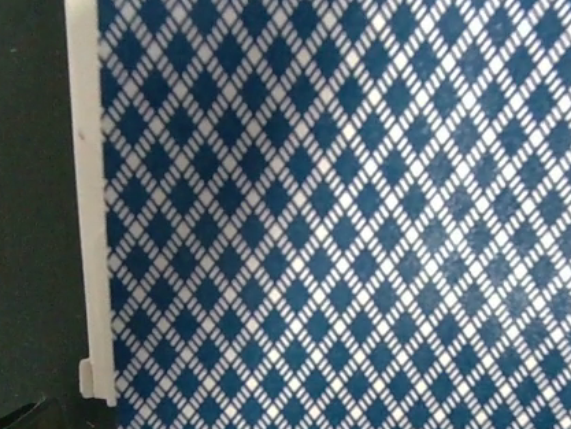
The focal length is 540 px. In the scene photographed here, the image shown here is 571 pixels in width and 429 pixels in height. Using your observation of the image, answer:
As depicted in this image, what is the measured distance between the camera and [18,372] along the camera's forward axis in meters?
0.098

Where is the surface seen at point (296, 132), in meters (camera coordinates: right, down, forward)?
(0.001, -0.007, 0.049)

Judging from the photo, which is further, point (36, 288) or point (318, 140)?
point (36, 288)

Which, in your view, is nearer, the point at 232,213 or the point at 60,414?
the point at 232,213

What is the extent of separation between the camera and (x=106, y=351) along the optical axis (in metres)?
0.077

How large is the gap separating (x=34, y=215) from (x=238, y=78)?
0.060 metres

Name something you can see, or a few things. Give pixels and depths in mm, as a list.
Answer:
- card box (418, 259): 50 mm

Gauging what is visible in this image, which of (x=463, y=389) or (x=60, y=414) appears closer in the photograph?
(x=463, y=389)

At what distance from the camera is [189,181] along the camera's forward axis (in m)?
0.050

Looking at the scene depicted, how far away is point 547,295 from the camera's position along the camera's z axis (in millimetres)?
50

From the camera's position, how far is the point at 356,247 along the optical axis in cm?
5.0

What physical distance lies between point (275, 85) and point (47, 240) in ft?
0.204

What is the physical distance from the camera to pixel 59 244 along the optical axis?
0.093 m

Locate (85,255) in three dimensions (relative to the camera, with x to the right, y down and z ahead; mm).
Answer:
(-28, 6, 75)

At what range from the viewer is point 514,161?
0.048 metres

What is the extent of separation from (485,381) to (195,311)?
3.0cm

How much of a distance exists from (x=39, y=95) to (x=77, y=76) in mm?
23

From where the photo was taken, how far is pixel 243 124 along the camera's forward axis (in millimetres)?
49
